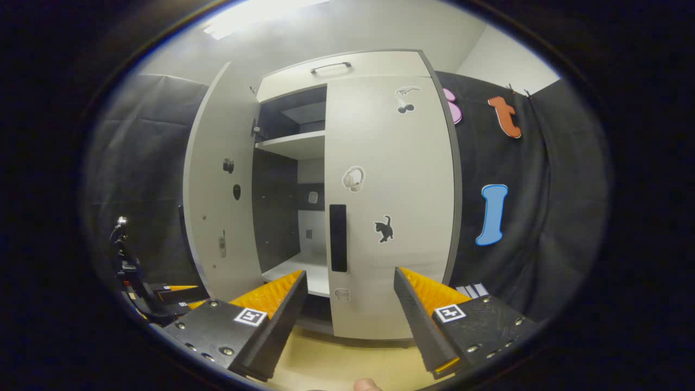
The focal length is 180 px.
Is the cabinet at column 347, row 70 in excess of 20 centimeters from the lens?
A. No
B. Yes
B
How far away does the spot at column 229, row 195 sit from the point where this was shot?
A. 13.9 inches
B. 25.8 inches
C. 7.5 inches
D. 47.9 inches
A
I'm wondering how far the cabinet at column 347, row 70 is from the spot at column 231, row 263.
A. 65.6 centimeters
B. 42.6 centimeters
A
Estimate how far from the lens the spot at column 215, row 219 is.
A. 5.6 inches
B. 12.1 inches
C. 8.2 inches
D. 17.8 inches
B
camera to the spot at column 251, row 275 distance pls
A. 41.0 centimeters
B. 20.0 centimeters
A
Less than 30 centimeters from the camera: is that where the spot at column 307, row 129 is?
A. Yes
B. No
B
